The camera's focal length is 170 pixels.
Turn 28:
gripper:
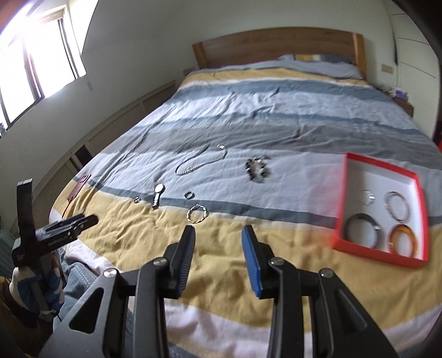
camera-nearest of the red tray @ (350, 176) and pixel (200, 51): The red tray @ (350, 176)
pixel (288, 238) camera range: 9 in
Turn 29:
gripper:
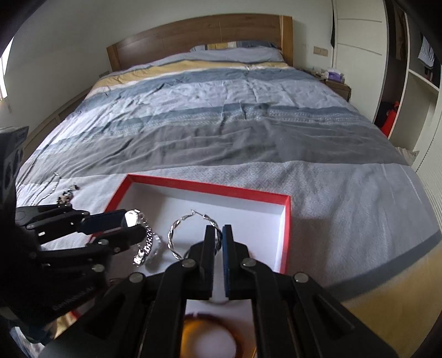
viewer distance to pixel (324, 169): 9 in
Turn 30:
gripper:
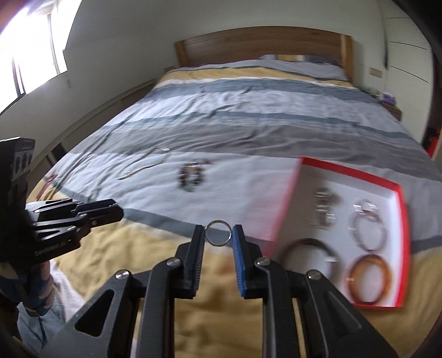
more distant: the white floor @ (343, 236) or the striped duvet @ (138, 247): The striped duvet
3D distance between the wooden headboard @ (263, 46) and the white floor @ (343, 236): 68 in
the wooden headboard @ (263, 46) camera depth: 46 in
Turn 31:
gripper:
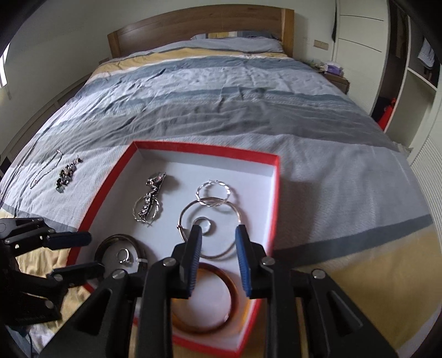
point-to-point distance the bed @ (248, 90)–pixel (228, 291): 18 in
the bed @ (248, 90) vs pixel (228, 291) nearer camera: Pixel (228, 291)
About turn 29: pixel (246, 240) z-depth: 7 in
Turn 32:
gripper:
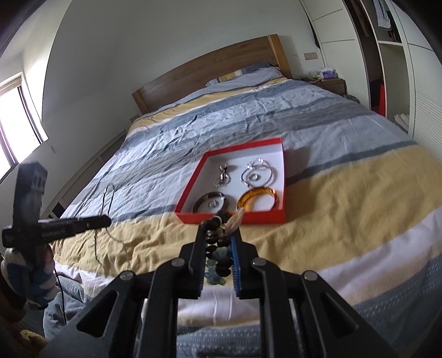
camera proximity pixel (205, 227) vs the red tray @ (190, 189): Pixel (205, 227)
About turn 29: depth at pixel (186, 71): 35 in
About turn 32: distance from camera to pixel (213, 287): 8 in
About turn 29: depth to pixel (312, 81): 24 in
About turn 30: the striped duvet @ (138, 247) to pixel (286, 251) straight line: 8 in
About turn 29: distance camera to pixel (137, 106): 21 in
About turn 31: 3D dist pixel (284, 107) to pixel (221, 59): 26 in
